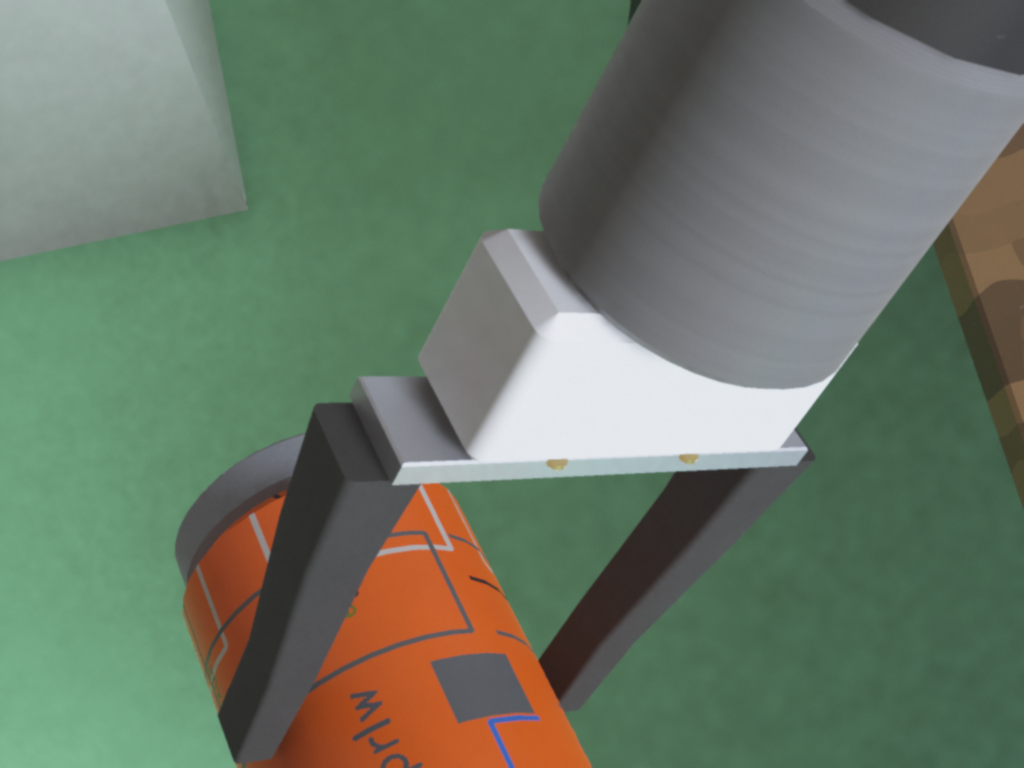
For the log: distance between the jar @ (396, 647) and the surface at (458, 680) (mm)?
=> 16mm
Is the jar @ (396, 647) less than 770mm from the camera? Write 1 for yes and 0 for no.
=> 1
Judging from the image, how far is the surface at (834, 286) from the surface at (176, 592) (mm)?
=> 1315mm
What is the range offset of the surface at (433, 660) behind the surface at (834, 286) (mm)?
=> 97mm
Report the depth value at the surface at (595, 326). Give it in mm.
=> 272mm
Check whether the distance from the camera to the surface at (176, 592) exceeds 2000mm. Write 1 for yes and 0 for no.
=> 0
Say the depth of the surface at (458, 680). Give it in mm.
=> 352mm
